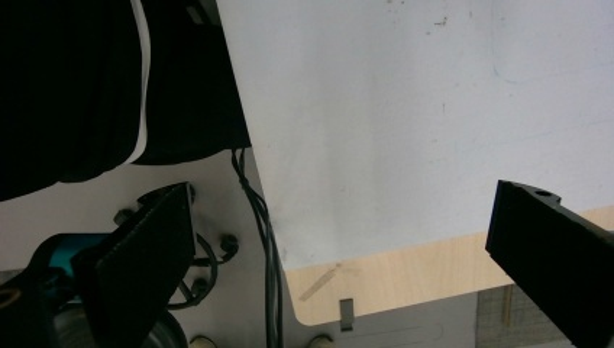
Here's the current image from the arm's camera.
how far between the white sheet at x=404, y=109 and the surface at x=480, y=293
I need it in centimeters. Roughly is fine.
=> 120 cm
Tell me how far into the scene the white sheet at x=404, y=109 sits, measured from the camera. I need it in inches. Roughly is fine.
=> 15 in
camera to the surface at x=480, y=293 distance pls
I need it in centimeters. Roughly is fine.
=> 126 cm
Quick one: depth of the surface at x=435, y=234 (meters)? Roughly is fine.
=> 0.43 m
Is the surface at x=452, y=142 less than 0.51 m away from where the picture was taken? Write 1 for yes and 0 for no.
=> 1
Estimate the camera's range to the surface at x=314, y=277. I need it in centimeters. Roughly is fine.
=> 45 cm
